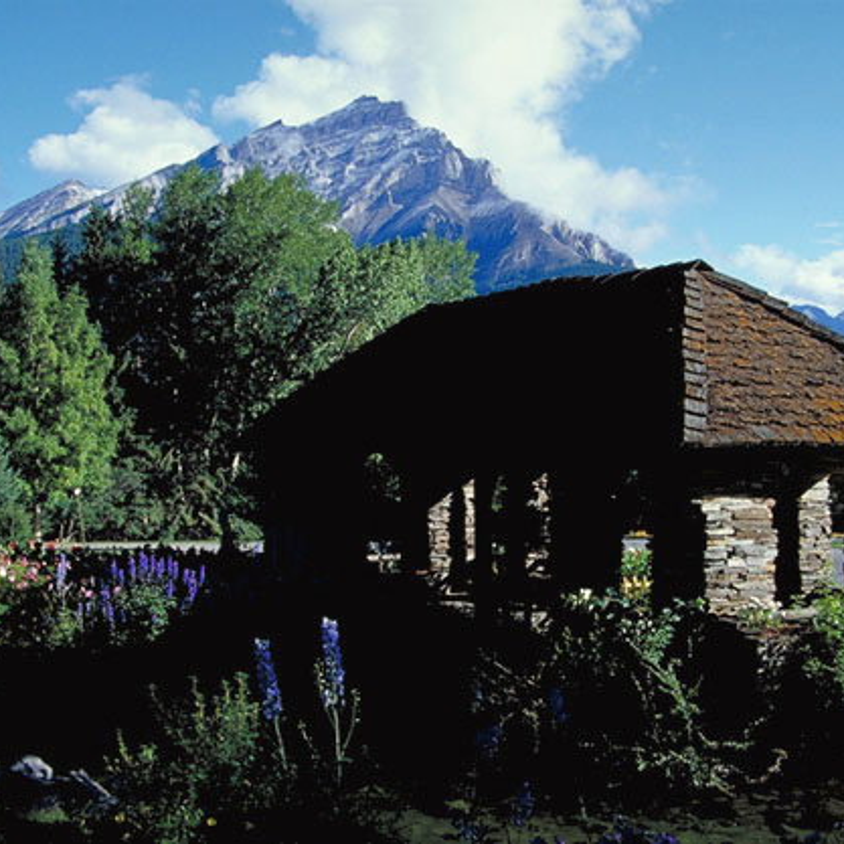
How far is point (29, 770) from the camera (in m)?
6.691
